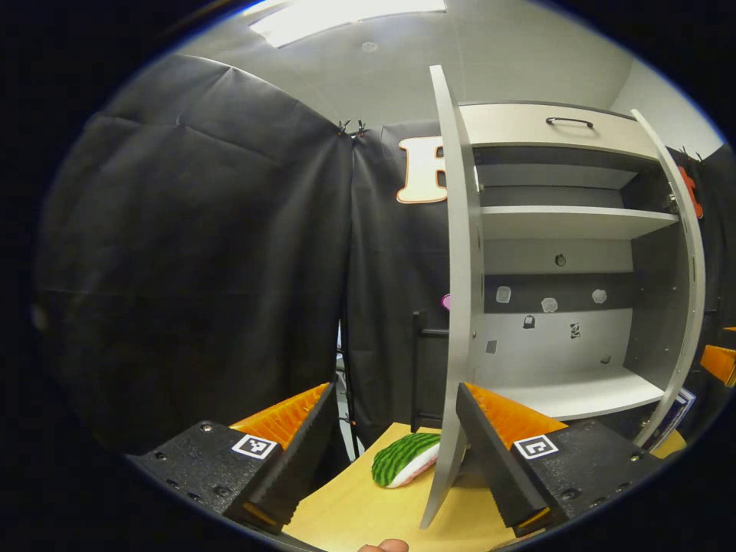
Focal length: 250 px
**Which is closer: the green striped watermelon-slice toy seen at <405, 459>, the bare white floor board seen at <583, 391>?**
the bare white floor board

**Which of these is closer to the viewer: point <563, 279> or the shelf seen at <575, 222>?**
the shelf seen at <575, 222>

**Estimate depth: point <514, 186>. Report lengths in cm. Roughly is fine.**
57 centimeters

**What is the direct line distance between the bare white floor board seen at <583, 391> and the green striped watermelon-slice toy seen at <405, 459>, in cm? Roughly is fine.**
50 centimeters

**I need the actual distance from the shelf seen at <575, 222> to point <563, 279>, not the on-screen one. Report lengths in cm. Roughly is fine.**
22 centimeters

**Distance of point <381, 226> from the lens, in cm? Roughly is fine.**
81 centimeters

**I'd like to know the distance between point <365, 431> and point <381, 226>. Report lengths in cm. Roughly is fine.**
90 centimeters

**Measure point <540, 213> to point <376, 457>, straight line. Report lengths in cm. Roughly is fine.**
82 centimeters

